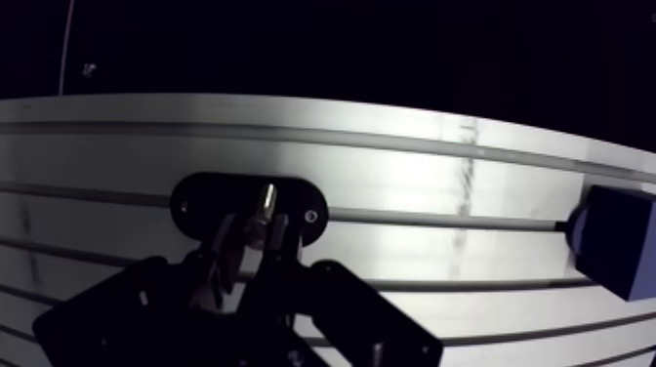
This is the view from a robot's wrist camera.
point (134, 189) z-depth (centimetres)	23.8
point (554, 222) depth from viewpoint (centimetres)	26.1
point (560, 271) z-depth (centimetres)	26.3
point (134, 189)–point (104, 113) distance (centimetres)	5.9
